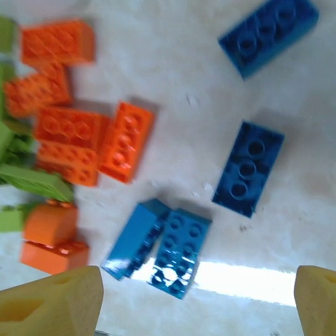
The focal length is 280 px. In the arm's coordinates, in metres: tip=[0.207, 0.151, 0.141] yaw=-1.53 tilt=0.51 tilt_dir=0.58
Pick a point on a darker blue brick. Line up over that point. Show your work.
Darker blue brick: at (248, 168)
Spot straight below the gripper: (244, 215)
Gap right in the picture ~ 0.005 m
Gap up in the picture ~ 0.037 m
Picture right, in the arm's axes = (cos(yaw), sin(yaw)) = (cos(-1.53), sin(-1.53)) = (0.041, -0.999)
Picture up, in the arm's axes = (-sin(yaw), cos(yaw)) = (0.999, 0.041)
Move = gap right * picture right + gap up * picture up = 0.005 * (0.041, -0.999) + 0.037 * (0.999, 0.041) = (0.037, -0.003) m
New position = tip + move = (0.207, 0.151) + (0.037, -0.003) = (0.244, 0.148) m
Length of the move = sqrt(0.037**2 + (-0.003)**2) = 0.037 m
Lined up before the move (within 0.02 m)? 0.037 >= 0.02, so no
